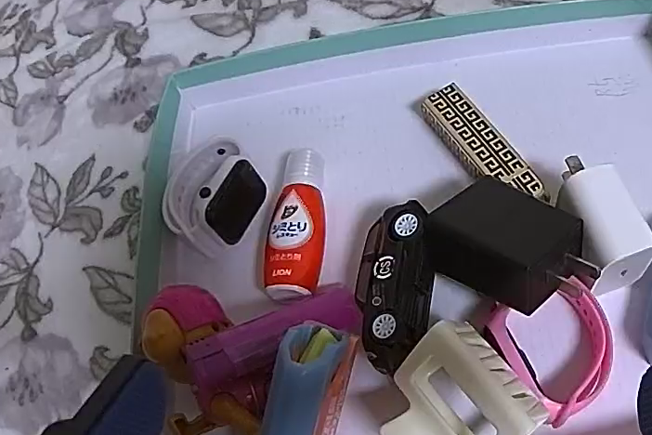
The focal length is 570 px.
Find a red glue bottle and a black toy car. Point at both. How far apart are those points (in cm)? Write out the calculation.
Red glue bottle: at (295, 232), depth ~ 25.3 cm
Black toy car: at (394, 286), depth ~ 22.3 cm
Gap across the image ~ 4.8 cm
Depth gap = 25.3 - 22.3 = 3.0 cm
Straight-line distance = sqrt(gap across the image**2 + depth gap**2) = sqrt(4.8**2 + 3.0**2) = 5.7 cm
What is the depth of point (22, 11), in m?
0.43
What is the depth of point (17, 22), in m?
0.42
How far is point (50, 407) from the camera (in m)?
0.24
